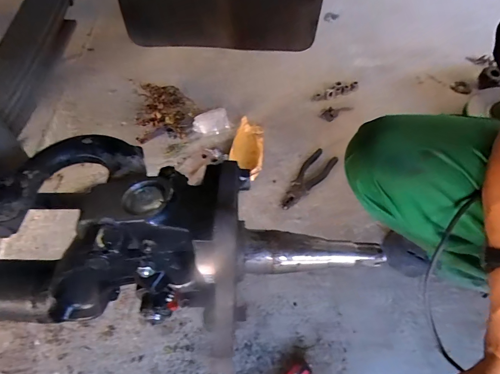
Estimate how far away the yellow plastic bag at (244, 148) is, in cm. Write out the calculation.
Edges: (244, 116), (252, 180)
Real size across the view ≈ 16.6 cm
Size in the image = √((252 - 244)² + (180 - 116)²) = 64 px
Focal length ≈ 320 px
Distance = focal length · real size / size in the image = 320 · 16.6 / 64 = 83.0 cm
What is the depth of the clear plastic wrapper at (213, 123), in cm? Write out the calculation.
Edges: (192, 122), (230, 122)
Real size across the view ≈ 10.3 cm
Size in the image = 230 - 192 = 38 px
Distance = focal length · real size / size in the image = 320 · 10.3 / 38 = 86.7 cm
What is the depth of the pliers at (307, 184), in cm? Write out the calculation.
Edges: (335, 156), (282, 208)
Real size across the view ≈ 17.5 cm
Size in the image = √((335 - 282)² + (208 - 156)²) = 74 px
Distance = focal length · real size / size in the image = 320 · 17.5 / 74 = 75.7 cm
